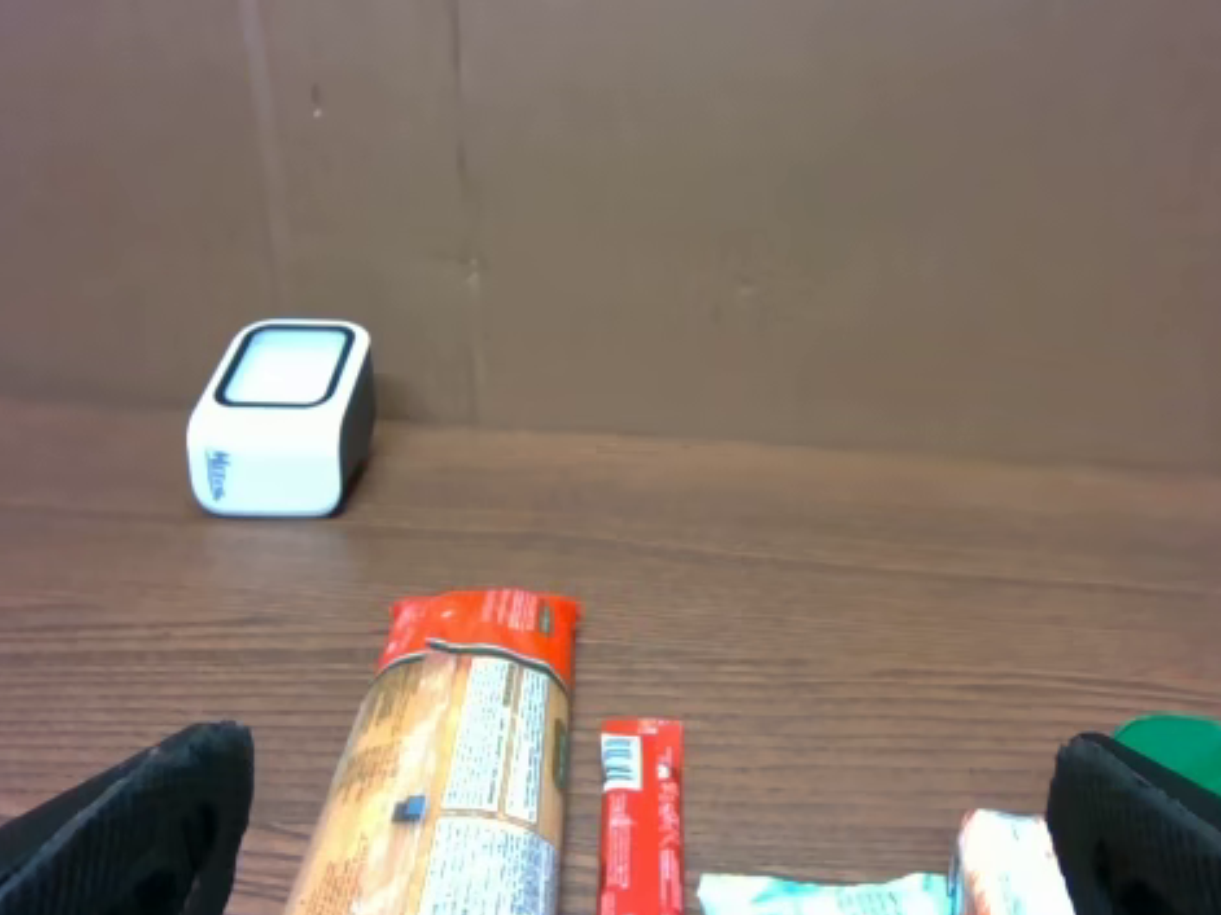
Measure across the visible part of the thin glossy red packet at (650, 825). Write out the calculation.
True span ≈ 2.8 cm
Opposite edges: (602, 825), (680, 825)
Span in the image = 680 - 602 = 78 px
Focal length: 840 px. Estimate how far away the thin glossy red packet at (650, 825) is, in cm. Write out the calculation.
Depth = focal length * true span / span in the image = 840 * 2.8 / 78 = 30.2 cm
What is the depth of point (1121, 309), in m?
0.572
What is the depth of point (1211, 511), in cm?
55.5
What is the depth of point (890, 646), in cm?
41.4
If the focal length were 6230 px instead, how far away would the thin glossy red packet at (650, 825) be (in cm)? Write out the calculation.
Depth = focal length * true span / span in the image = 6230 * 2.8 / 78 = 223.6 cm
